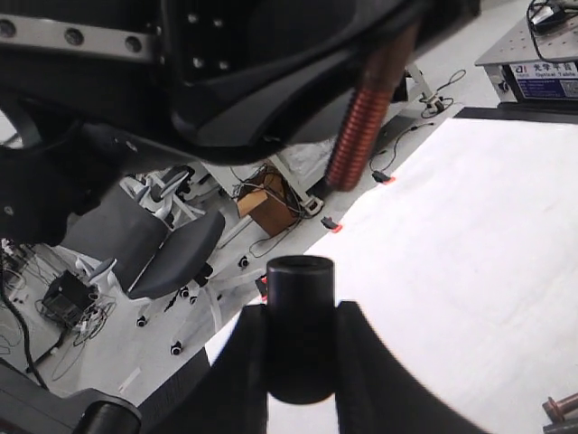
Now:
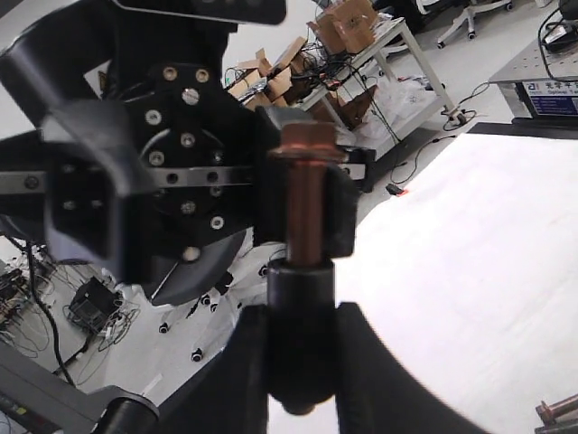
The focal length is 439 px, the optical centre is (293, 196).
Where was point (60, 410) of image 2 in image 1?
[33, 417]
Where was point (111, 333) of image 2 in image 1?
[87, 327]
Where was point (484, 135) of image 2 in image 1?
[471, 119]
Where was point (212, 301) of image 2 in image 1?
[191, 293]
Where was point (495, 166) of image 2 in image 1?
[485, 154]
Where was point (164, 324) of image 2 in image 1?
[142, 317]
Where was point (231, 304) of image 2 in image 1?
[211, 296]
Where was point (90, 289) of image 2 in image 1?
[64, 283]
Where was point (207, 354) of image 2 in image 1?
[187, 348]
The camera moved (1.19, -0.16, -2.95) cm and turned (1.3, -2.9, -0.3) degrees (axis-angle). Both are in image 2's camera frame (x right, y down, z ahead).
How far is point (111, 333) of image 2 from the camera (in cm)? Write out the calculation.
Same point in image 1: (87, 327)
Lens distortion: small
With the camera's turn undone = (87, 327) rotated by (-1.3, 2.9, 0.3) degrees = (112, 334)
Shift in x = 112 − 111 = 1 px, too small to triangulate
Estimated depth ≈ 360.8 cm
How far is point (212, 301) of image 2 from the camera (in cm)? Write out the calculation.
Same point in image 1: (191, 293)
Lens distortion: small
With the camera's turn undone = (191, 293) rotated by (-1.3, 2.9, 0.3) degrees = (213, 302)
Shift in x = 213 − 212 = 1 px, too small to triangulate
Estimated depth ≈ 268.9 cm
